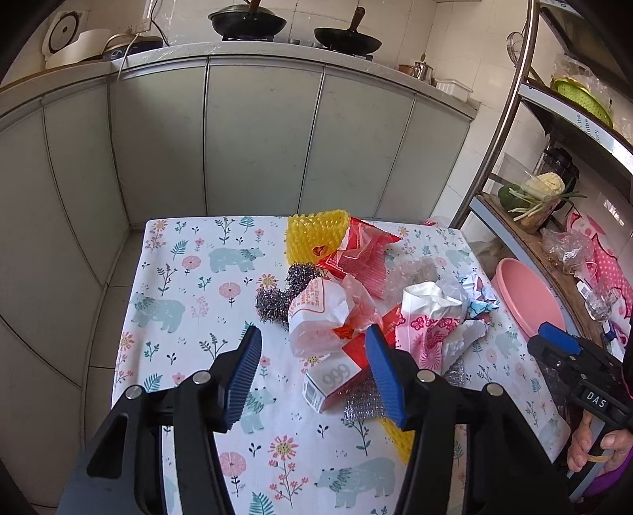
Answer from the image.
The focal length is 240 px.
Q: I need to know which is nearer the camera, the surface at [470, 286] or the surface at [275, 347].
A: the surface at [275, 347]
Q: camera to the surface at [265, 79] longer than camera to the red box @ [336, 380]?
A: yep
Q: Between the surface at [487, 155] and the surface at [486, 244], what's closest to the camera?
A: the surface at [487, 155]
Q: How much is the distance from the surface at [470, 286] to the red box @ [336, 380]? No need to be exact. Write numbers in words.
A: twenty-two centimetres
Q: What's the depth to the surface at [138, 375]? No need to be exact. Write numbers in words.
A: fifteen centimetres
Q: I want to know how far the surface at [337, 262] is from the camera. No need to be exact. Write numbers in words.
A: twenty-five centimetres
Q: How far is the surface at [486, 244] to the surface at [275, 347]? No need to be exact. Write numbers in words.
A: seventy-two centimetres
